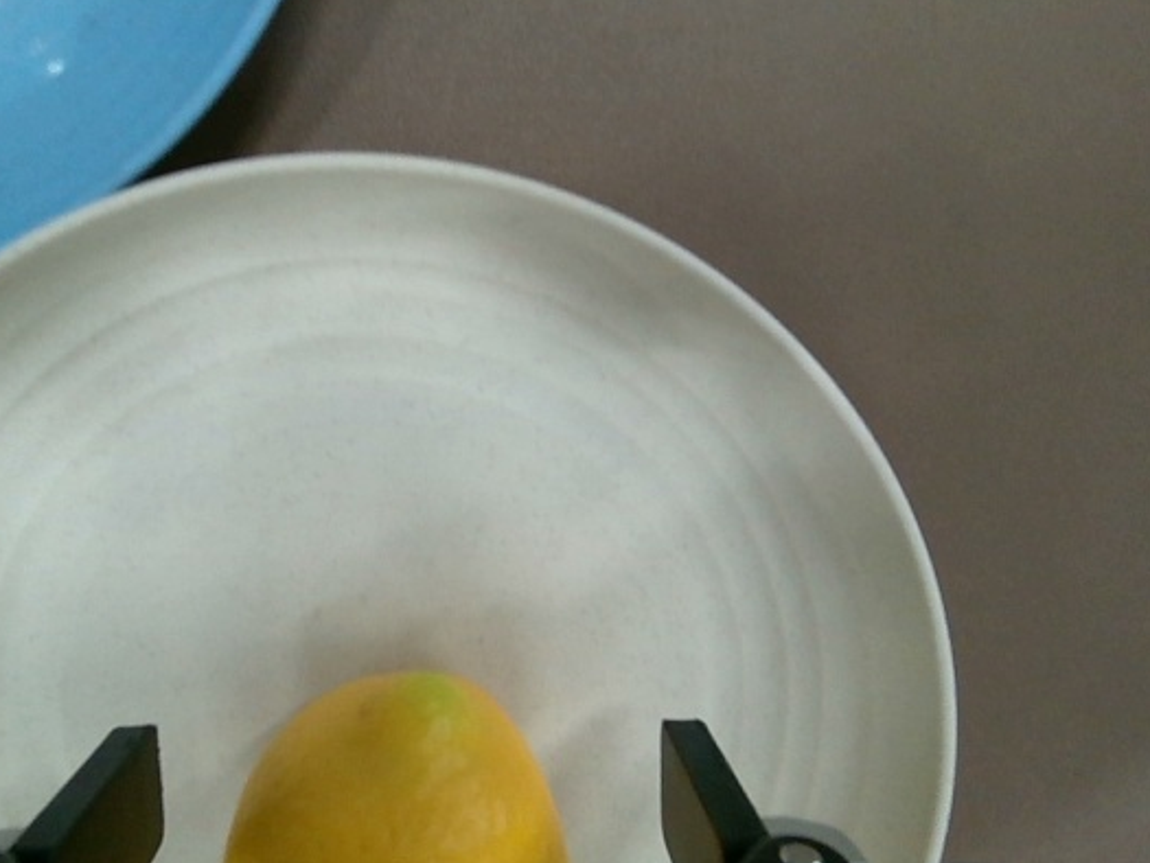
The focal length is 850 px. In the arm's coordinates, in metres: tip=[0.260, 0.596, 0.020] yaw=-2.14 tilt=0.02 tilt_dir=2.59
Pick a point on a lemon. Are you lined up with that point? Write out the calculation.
Lemon: at (397, 824)
Where the gripper would land: (411, 736)
Offset right in the picture ≈ -0.001 m
Offset up in the picture ≈ 0.002 m
Picture right, in the arm's axes = (cos(yaw), sin(yaw)) = (cos(-2.14), sin(-2.14)) = (-0.539, -0.842)
Picture up, in the arm's axes = (-sin(yaw), cos(yaw)) = (0.842, -0.539)
Move = offset right × picture right + offset up × picture up = -0.001 × (-0.539, -0.842) + 0.002 × (0.842, -0.539) = (0.002, 0.000) m
New position = tip + move = (0.260, 0.596) + (0.002, 0.000) = (0.262, 0.596) m
Length of the move = √(0.002² + 0.000²) = 0.002 m
Lined up (within 0.02 m)? 0.002 < 0.02, so yes
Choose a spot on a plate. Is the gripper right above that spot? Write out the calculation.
Plate: at (274, 430)
Where the gripper would land: (411, 736)
Offset right in the picture ≈ -0.027 m
Offset up in the picture ≈ 0.059 m
Picture right, in the arm's axes = (cos(yaw), sin(yaw)) = (cos(-2.14), sin(-2.14)) = (-0.539, -0.842)
Picture up, in the arm's axes = (-sin(yaw), cos(yaw)) = (0.842, -0.539)
Move = offset right × picture right + offset up × picture up = -0.027 × (-0.539, -0.842) + 0.059 × (0.842, -0.539) = (0.064, -0.009) m
New position = tip + move = (0.260, 0.596) + (0.064, -0.009) = (0.324, 0.587) m
Length of the move = √(0.064² + (-0.009)²) = 0.065 m
Lined up (within 0.02 m)? 0.065 ≥ 0.02, so no
